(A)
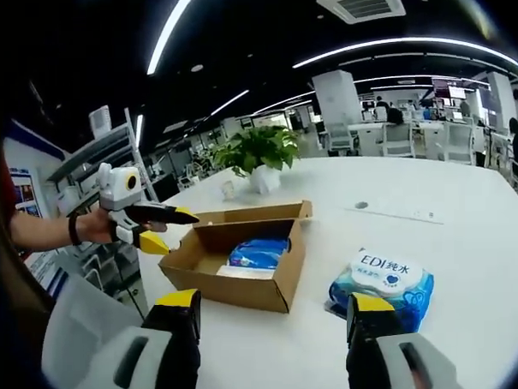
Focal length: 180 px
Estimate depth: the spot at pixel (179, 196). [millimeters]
1518
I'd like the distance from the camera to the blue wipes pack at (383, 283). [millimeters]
160
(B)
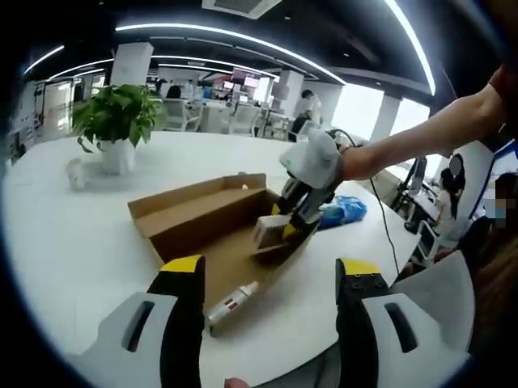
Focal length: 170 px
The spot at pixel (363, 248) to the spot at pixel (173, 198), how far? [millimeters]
536
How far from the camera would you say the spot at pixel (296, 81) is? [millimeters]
5819
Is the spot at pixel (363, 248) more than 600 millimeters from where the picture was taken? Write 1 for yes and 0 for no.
0
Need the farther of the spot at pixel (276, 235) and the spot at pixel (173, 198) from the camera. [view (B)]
spot at pixel (173, 198)
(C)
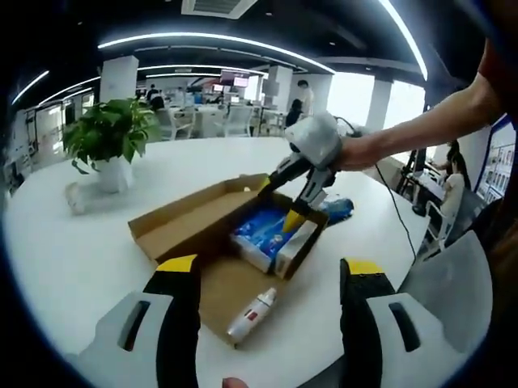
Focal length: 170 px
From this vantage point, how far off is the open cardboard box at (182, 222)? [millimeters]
317
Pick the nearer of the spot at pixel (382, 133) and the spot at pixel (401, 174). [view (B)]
spot at pixel (401, 174)
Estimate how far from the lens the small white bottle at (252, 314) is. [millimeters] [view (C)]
194
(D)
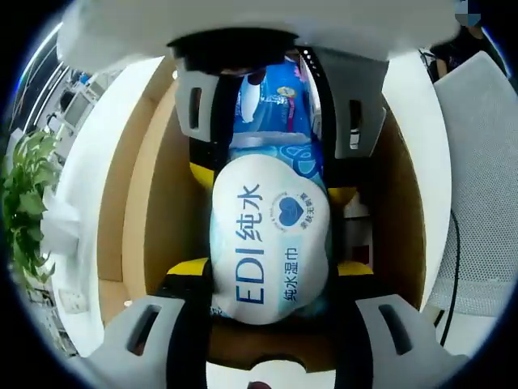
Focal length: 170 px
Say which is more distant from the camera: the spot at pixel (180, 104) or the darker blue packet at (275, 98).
darker blue packet at (275, 98)
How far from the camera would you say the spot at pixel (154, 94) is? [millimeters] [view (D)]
216
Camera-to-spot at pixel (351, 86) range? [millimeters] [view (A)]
4548
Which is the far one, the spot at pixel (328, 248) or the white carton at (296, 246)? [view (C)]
spot at pixel (328, 248)
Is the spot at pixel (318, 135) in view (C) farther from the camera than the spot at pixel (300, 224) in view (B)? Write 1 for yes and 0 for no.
0
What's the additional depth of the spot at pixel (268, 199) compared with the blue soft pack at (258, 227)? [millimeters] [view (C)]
76
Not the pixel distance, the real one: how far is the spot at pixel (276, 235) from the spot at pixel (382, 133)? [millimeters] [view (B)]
5475
